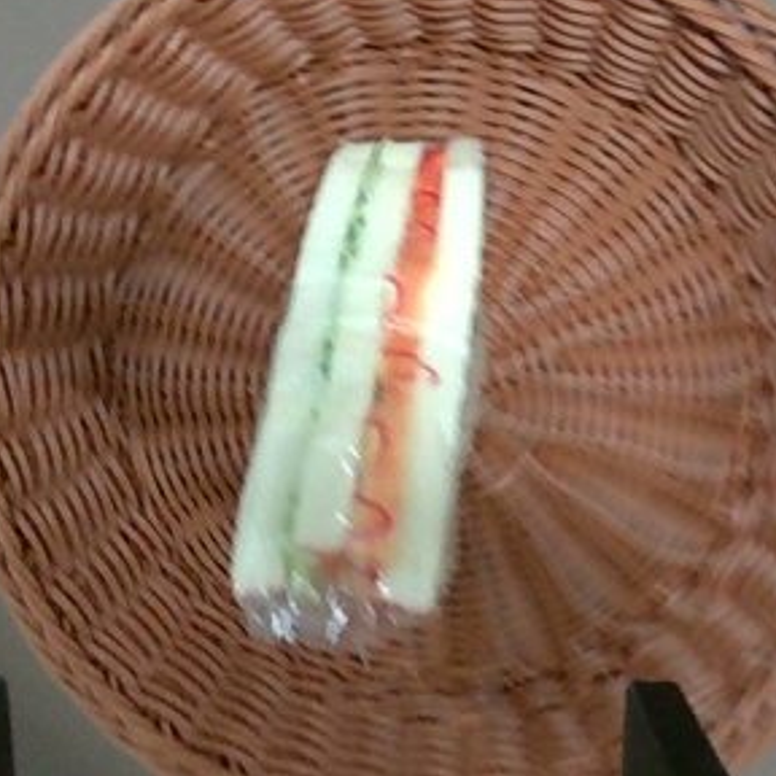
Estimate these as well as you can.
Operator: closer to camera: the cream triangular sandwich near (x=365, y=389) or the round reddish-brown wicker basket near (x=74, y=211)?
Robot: cream triangular sandwich
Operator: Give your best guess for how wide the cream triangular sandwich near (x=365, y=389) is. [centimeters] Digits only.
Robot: 5.2
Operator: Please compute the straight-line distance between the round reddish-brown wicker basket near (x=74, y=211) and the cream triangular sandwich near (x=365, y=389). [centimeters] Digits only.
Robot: 12.4
